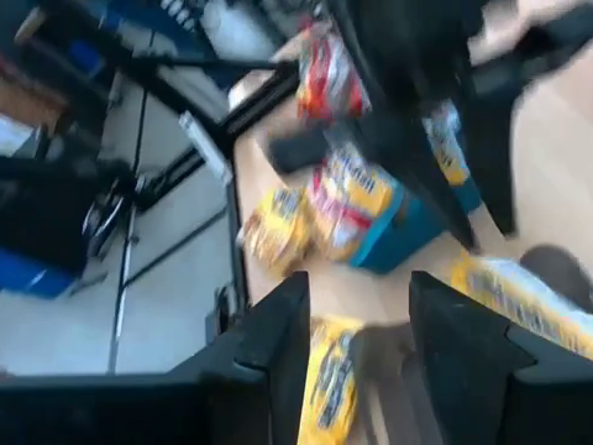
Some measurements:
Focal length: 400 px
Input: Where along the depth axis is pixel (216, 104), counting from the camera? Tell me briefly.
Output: Pixel (216, 104) lies at roughly 83.8 centimeters from the camera.
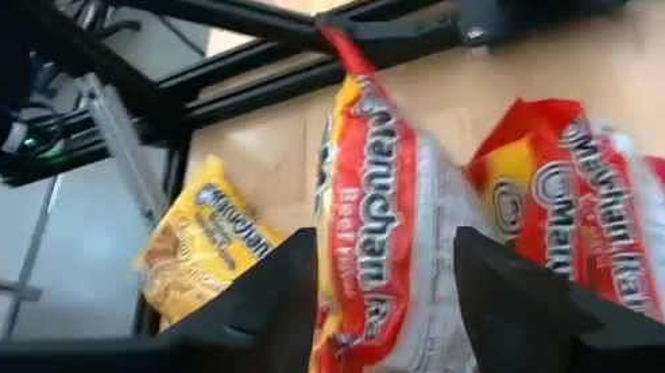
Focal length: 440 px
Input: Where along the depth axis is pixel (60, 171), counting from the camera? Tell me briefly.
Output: Pixel (60, 171) lies at roughly 54.8 centimeters from the camera.
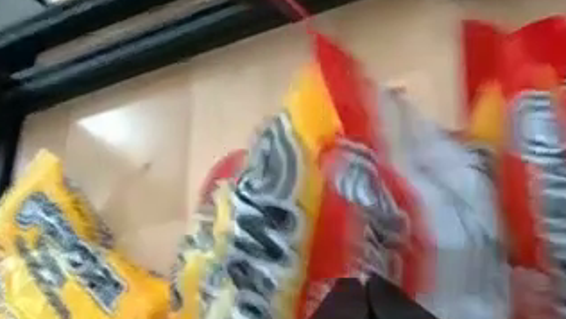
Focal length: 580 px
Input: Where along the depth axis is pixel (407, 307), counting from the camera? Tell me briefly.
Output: Pixel (407, 307) lies at roughly 8.9 centimeters from the camera.
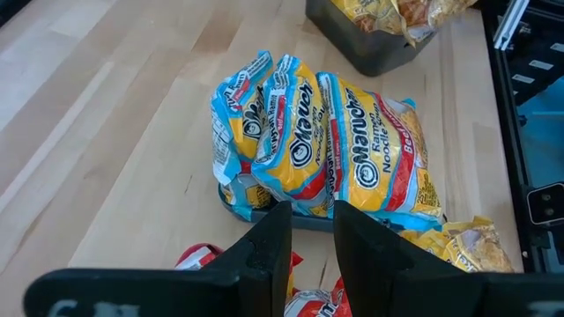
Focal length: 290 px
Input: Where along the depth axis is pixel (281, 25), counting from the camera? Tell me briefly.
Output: Pixel (281, 25) lies at roughly 46.0 centimeters from the camera.
